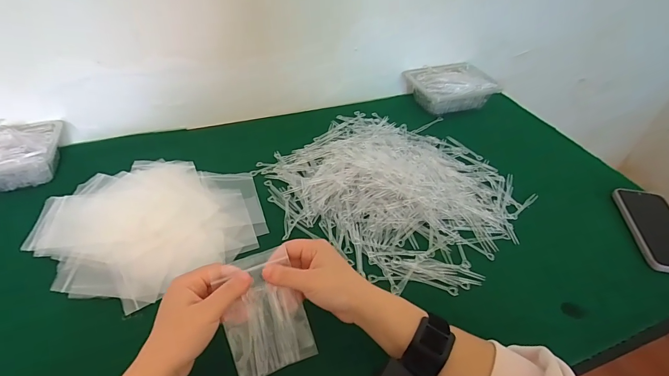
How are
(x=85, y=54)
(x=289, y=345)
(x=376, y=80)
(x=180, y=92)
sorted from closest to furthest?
(x=289, y=345) < (x=85, y=54) < (x=180, y=92) < (x=376, y=80)

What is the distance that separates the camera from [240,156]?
0.631 meters

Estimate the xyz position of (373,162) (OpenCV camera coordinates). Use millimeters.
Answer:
(63, -41, 578)

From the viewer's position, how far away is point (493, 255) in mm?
487

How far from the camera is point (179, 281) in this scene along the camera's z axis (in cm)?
34.5

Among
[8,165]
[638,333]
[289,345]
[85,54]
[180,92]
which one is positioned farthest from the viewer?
[180,92]

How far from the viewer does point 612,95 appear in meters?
0.998

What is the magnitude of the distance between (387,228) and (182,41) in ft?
1.565

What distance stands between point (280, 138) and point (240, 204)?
0.182 meters

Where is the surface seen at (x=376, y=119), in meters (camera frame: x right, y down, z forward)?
(0.086, -0.139, 0.728)

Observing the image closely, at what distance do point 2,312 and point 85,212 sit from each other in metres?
0.145

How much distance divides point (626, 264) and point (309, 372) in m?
0.461

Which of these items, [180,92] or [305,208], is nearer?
[305,208]

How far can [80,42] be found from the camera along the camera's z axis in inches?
22.75

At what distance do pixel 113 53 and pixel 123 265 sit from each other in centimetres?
36.8

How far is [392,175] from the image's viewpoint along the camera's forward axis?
564 mm

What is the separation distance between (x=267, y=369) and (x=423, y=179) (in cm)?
35.2

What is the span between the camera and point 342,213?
1.756ft

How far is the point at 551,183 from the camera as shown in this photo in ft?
2.358

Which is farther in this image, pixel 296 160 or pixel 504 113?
pixel 504 113

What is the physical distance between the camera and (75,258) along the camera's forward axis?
0.450 metres

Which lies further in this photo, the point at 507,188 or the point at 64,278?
the point at 507,188

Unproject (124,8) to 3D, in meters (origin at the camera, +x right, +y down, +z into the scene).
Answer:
(-0.335, -0.287, 0.584)
